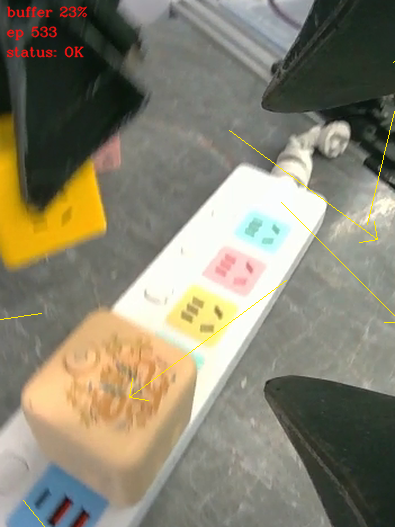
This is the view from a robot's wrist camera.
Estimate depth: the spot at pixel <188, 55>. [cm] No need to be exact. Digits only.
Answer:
56
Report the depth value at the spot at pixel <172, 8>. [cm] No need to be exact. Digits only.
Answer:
64
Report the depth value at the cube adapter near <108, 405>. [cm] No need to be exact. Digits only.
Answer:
19
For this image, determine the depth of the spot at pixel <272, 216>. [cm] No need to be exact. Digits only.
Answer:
35
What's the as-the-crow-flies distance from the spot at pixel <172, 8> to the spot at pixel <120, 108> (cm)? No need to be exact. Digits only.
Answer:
49
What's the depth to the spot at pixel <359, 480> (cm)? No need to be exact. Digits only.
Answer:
8
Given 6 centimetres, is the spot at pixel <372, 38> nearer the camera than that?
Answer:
No
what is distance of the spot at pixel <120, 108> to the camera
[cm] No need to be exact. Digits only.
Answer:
23
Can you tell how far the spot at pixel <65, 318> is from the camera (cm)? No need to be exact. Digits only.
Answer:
32
